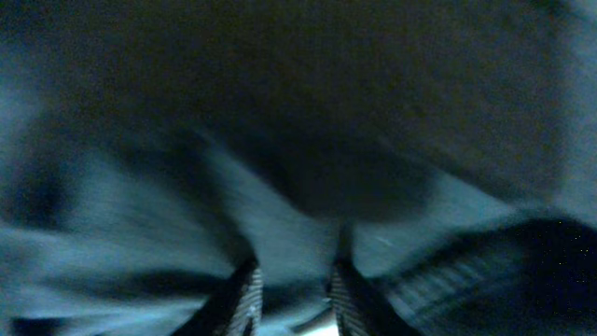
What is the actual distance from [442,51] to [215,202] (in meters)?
0.068

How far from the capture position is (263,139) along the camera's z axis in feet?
0.244

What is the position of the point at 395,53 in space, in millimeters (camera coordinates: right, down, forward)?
(23, -26, 68)

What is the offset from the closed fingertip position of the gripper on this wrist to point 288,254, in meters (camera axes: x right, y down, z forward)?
(-0.002, -0.007, 0.002)

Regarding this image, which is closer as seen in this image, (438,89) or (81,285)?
(438,89)

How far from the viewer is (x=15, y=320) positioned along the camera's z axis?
0.330 ft

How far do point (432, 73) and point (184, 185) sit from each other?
0.222 ft

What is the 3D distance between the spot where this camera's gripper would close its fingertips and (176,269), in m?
0.038

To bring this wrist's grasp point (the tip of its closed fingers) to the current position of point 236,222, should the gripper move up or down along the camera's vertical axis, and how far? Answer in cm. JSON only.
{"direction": "up", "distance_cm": 1.9}

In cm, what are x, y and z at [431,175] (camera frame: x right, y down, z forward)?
(3.8, 0.3, 8.5)

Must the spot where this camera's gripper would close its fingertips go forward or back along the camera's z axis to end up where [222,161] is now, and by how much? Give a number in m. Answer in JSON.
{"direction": "back", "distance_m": 0.019}

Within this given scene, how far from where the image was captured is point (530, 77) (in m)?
0.074

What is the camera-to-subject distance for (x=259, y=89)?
0.223ft

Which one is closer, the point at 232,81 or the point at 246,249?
the point at 232,81

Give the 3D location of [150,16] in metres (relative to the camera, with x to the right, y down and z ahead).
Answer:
(-0.027, -0.028, 0.056)

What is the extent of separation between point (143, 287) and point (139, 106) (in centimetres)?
6.5

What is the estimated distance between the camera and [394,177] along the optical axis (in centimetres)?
8.5

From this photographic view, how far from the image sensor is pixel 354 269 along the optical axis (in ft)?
0.283

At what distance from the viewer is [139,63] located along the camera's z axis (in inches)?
2.40

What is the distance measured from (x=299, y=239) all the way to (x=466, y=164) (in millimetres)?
53

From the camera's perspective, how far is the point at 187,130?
0.071 metres

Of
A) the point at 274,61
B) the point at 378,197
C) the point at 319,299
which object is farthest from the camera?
the point at 319,299

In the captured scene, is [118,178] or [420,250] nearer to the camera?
[118,178]

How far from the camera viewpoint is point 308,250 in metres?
0.097

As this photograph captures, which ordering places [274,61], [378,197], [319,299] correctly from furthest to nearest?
[319,299] > [378,197] > [274,61]

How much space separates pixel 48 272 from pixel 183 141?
6.4cm

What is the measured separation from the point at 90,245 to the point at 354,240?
0.079 meters
